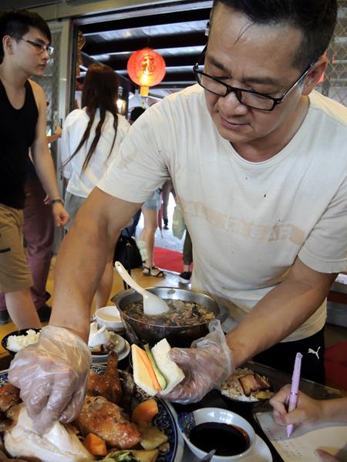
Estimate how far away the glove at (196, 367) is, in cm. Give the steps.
Endpoints: (160, 393), (228, 347)
True size: about 14.6 cm
Apparent size = sqrt((228 - 160)^2 + (393 - 347)^2) = 82 px
Focal length: about 370 px
Depth = focal length * true size / apparent size = 370 * 14.6 / 82 = 65.9 cm
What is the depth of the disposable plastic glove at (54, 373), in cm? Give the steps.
Endpoints: (44, 326), (44, 432)
True size: about 15.3 cm
Apparent size = 432 - 326 = 106 px
Depth = focal length * true size / apparent size = 370 * 15.3 / 106 = 53.4 cm
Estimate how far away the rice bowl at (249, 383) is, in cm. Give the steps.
Endpoints: (219, 389), (271, 389)
True size: about 9.7 cm
Apparent size = 271 - 219 = 52 px
Depth = focal length * true size / apparent size = 370 * 9.7 / 52 = 69.0 cm
